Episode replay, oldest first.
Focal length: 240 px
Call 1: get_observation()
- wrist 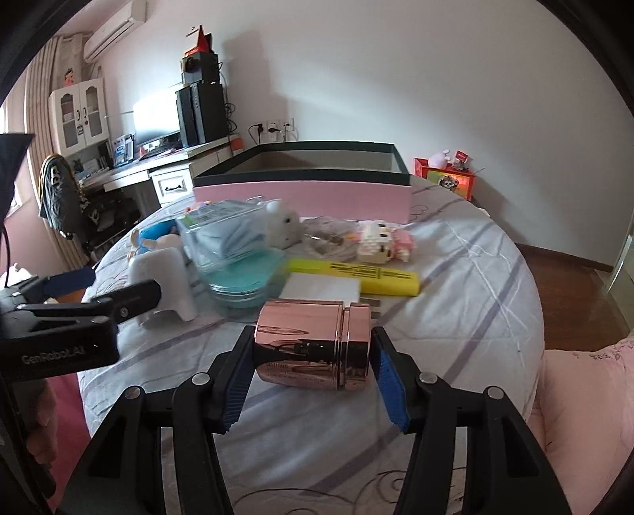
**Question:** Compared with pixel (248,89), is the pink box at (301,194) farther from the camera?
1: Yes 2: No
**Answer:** 2: No

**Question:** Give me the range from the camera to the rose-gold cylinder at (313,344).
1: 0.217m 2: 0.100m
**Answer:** 2: 0.100m

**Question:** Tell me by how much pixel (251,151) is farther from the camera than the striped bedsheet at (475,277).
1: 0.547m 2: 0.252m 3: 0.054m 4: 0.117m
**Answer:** 2: 0.252m

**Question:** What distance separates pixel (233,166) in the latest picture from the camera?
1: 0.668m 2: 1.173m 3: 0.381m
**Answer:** 3: 0.381m

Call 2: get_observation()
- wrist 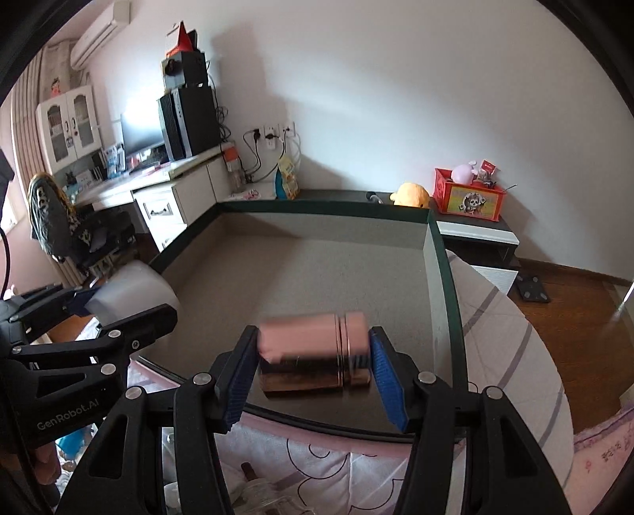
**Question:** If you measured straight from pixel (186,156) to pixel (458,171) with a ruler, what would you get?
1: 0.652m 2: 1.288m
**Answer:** 2: 1.288m

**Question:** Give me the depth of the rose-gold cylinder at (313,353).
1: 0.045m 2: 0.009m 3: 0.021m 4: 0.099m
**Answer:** 4: 0.099m

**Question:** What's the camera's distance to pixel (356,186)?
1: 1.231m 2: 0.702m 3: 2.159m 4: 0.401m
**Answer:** 1: 1.231m

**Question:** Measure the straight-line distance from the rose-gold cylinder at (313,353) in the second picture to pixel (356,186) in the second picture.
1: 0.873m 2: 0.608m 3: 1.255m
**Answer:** 3: 1.255m

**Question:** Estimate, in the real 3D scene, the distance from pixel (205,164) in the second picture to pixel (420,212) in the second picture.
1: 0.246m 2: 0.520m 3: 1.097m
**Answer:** 3: 1.097m

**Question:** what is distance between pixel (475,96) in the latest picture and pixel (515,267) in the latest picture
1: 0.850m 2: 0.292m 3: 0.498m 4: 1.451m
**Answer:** 1: 0.850m

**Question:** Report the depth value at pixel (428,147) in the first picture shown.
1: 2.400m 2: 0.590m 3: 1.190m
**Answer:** 3: 1.190m

